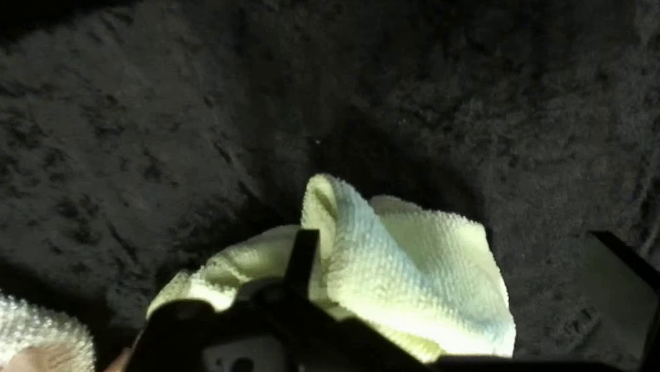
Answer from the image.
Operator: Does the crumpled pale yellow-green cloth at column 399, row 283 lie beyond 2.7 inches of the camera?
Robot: yes
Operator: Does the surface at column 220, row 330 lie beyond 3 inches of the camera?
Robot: yes
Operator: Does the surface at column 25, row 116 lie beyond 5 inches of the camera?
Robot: yes
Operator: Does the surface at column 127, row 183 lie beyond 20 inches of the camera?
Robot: no
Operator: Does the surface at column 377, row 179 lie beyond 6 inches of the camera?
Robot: yes
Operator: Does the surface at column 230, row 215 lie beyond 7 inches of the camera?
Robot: yes
